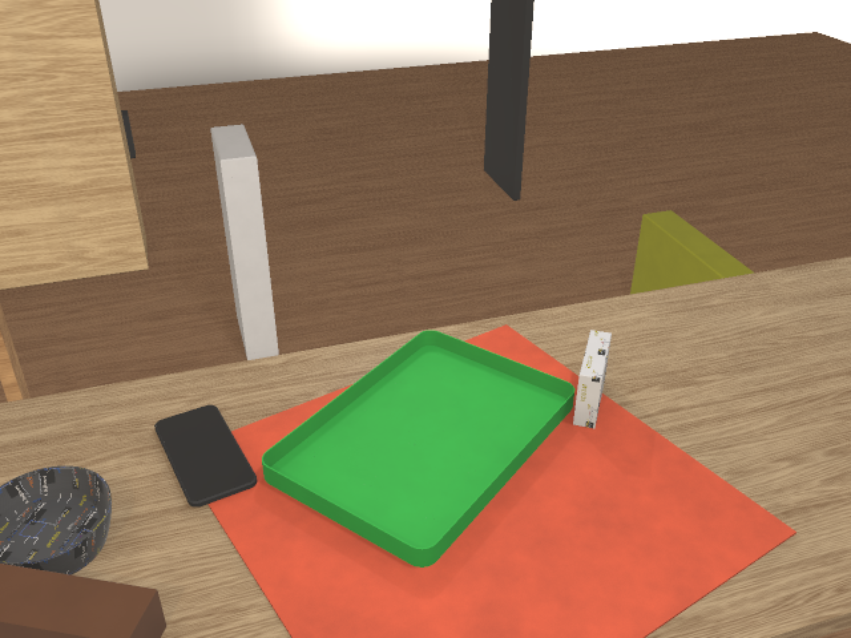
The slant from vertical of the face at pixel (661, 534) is 90 deg.
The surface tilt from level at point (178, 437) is 0 deg.
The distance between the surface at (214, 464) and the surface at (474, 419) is 28.1 cm.
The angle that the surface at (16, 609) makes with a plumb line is 90 deg.
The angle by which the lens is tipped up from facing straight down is 57 deg.
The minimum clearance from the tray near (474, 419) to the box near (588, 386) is 0.5 cm.
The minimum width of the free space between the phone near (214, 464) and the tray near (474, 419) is 0.7 cm.
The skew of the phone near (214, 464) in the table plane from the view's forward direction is 30 deg.
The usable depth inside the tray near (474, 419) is 2.2 cm.
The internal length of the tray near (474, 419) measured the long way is 29.7 cm.
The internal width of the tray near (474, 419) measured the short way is 20.8 cm.
